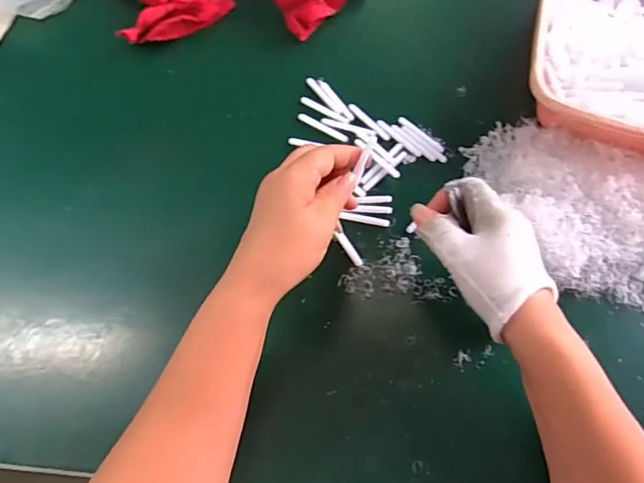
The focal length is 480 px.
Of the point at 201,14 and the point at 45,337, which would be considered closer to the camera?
the point at 45,337

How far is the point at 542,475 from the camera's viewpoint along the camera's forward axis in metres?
0.344

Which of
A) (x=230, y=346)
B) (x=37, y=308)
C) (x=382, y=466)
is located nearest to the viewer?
(x=230, y=346)

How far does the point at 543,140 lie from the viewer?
438 millimetres

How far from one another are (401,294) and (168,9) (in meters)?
0.411

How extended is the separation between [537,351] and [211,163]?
1.180 feet

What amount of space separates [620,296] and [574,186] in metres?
0.105

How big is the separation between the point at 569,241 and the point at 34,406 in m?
0.459

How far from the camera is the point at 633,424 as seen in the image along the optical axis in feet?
0.995

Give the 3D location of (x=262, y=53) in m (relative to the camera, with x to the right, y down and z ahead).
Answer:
(-0.066, -0.216, 0.553)

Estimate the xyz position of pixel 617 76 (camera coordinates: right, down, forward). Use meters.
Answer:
(0.284, -0.158, 0.418)

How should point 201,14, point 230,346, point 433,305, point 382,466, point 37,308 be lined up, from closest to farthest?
point 230,346
point 382,466
point 433,305
point 37,308
point 201,14

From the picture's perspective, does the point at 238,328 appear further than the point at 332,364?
No

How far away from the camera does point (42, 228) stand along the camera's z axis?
49.3 cm

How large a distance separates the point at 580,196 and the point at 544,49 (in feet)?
0.499

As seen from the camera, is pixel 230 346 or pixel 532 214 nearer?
pixel 230 346

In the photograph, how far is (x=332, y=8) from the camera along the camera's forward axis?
0.562m

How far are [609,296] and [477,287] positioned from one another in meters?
0.171

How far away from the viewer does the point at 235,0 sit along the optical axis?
0.590 meters

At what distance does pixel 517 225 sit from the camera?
0.332 meters

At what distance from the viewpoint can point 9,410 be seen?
429 millimetres

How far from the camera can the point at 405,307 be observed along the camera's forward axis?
41.8 cm

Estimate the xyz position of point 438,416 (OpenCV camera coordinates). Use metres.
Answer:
(0.095, 0.139, 0.385)
